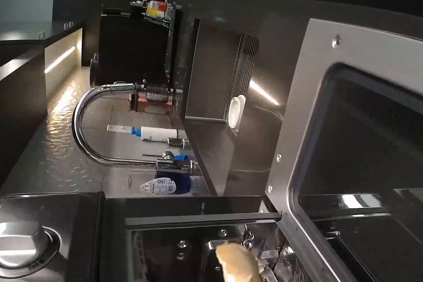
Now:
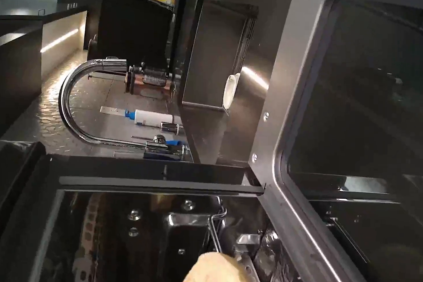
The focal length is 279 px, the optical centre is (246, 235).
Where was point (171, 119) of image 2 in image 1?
[176, 134]
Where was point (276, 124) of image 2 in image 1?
[288, 165]
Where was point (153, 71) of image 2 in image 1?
[154, 87]
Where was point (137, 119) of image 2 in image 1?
[143, 136]
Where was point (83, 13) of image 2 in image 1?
[79, 31]
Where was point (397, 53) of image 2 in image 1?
[380, 116]
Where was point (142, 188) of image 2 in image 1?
[188, 223]
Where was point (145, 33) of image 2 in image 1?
[144, 50]
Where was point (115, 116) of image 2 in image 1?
[122, 134]
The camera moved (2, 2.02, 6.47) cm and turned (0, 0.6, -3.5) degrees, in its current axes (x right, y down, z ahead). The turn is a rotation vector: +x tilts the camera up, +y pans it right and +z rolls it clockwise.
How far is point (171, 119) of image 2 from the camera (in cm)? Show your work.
Match in image 1: (176, 134)
Lens distortion: small
Corrected for the turn = (176, 134) rotated by (0, -0.6, 3.5) degrees = (179, 130)
Shift in y = 130 - 119 = 11 px
Pixels from centre = 130 - 235 = -105 px
Depth = (focal length * move down - pixels from centre * move ahead) / shift = (279 * 2.02 - (-105) * 6.47) / 11 = (563.58 - (-679.35)) / 11 = 1242.93 / 11 = 113.0 cm
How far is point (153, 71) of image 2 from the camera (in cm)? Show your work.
Match in image 1: (154, 87)
Lens distortion: too large to triangulate
Depth ≈ 115.7 cm
